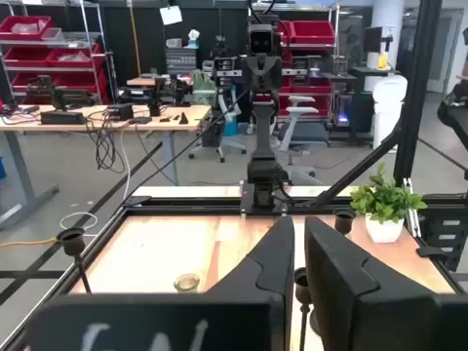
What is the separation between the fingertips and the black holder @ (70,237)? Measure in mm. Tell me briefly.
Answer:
approx 402 mm
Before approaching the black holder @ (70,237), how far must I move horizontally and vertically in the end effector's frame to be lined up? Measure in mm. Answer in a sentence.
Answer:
Shift 270 mm to the left and 153 mm down.
